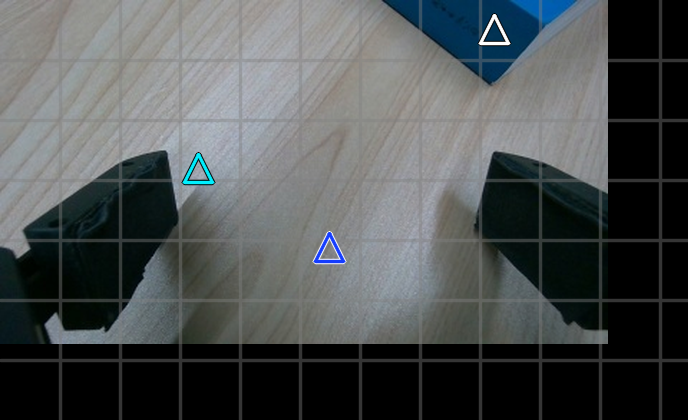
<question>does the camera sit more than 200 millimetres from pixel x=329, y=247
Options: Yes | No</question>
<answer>No</answer>
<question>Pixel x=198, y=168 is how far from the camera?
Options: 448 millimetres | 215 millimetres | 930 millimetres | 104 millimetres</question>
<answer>104 millimetres</answer>
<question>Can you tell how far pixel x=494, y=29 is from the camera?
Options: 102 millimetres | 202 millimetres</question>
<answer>102 millimetres</answer>
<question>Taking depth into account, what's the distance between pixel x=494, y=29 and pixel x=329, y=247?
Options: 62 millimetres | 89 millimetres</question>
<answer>89 millimetres</answer>
